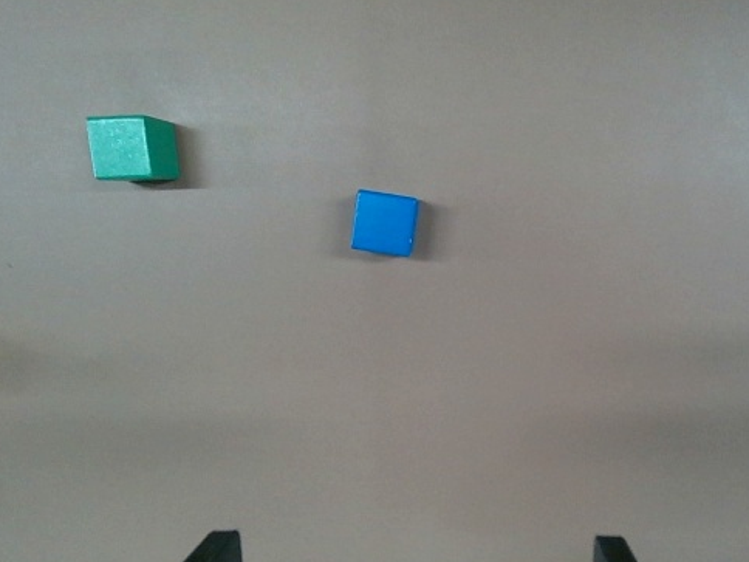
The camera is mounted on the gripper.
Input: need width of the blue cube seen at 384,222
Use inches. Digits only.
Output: 2.1
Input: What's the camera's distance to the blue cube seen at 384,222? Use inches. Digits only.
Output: 19.6
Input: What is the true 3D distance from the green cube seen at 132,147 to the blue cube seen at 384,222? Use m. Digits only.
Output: 0.216
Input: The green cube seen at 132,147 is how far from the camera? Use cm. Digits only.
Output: 48.9
